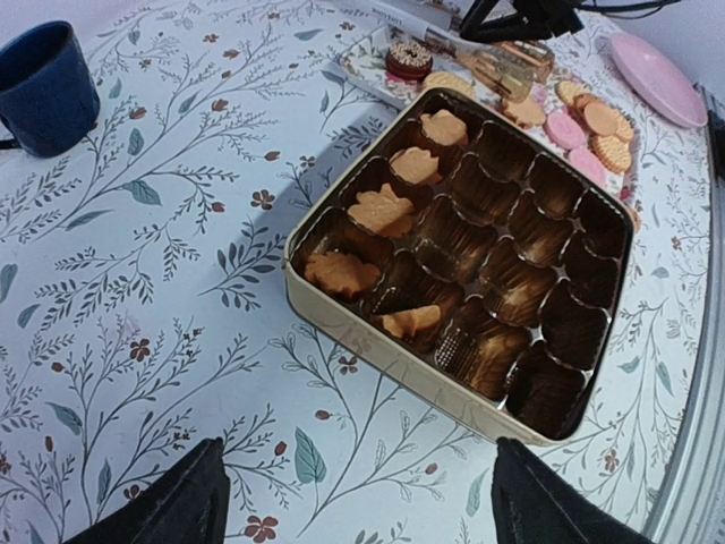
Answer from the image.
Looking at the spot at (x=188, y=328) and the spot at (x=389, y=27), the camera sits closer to the spot at (x=188, y=328).
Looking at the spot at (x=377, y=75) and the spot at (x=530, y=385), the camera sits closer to the spot at (x=530, y=385).
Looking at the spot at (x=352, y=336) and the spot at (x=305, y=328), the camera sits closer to the spot at (x=352, y=336).
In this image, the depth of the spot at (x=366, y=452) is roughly 8.0in.
